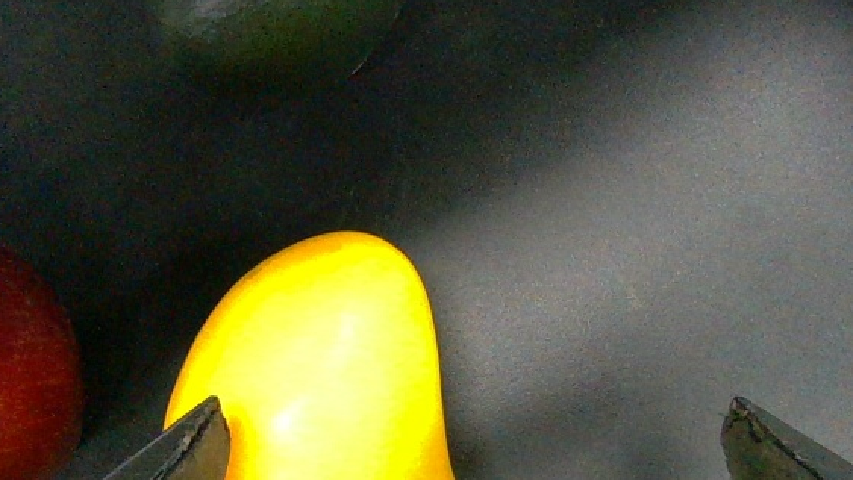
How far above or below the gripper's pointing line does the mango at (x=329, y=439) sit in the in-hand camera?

Approximately 0.2 inches down.

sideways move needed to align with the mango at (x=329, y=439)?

0.9 inches left.

